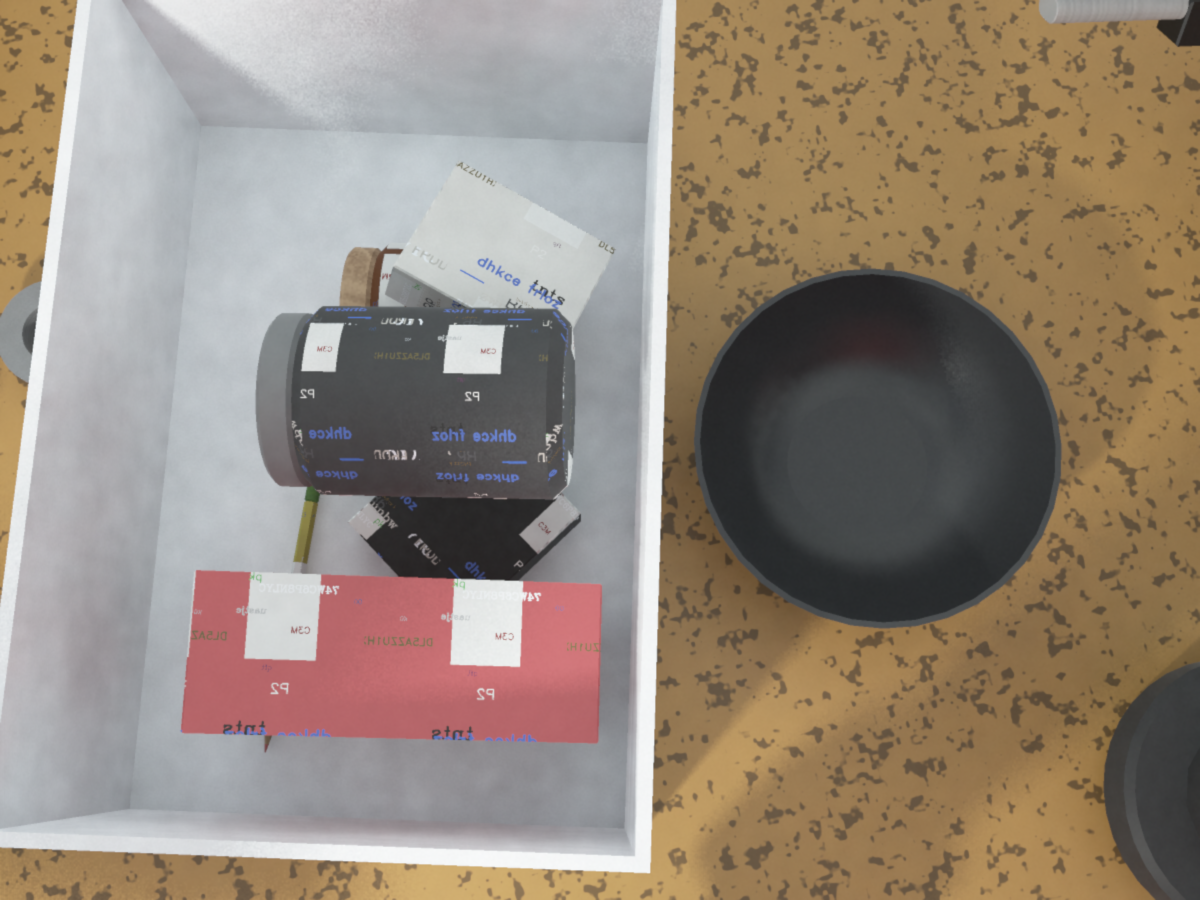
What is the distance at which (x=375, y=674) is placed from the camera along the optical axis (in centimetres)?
58.0

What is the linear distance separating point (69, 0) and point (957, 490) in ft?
1.86

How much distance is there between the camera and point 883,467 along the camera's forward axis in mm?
727

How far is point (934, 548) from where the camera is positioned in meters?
0.71

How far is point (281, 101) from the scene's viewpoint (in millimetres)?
732

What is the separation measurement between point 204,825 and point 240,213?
33.3 centimetres

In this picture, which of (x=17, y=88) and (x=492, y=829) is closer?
(x=492, y=829)

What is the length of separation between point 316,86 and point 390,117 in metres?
0.05

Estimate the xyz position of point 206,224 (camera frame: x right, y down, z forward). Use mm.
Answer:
(-216, -124, 753)

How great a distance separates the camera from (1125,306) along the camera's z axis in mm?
751

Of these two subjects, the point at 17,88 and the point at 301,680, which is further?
the point at 17,88

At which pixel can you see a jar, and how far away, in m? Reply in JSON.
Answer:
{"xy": [418, 401], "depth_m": 0.553}

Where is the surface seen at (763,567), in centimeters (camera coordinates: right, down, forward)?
(8.1, 5.8, 67.9)

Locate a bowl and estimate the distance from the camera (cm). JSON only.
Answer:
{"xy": [877, 448], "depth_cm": 73.0}

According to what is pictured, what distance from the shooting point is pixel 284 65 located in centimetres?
69.1

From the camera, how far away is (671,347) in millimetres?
744

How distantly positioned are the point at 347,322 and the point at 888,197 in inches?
13.35

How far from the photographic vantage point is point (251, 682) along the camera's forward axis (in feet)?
1.89
